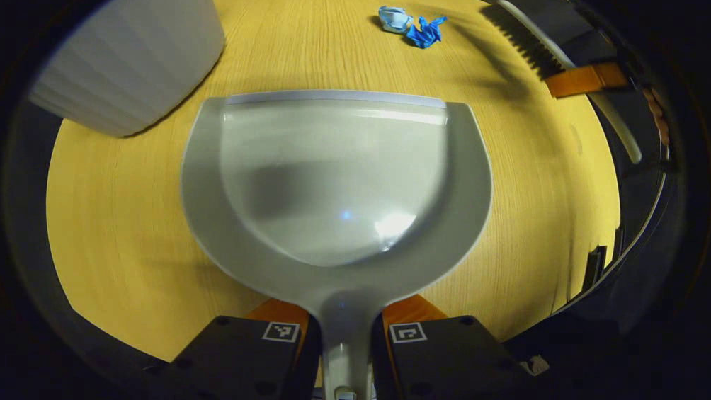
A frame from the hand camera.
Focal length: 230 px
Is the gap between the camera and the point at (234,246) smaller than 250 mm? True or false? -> True
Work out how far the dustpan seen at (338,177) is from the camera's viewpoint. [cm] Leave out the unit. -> 14.8
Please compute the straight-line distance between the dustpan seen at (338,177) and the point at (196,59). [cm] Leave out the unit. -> 16.5
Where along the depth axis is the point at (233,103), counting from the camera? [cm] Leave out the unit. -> 13.4
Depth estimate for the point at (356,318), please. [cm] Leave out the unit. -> 9.7
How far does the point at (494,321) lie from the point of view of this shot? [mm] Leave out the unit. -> 165
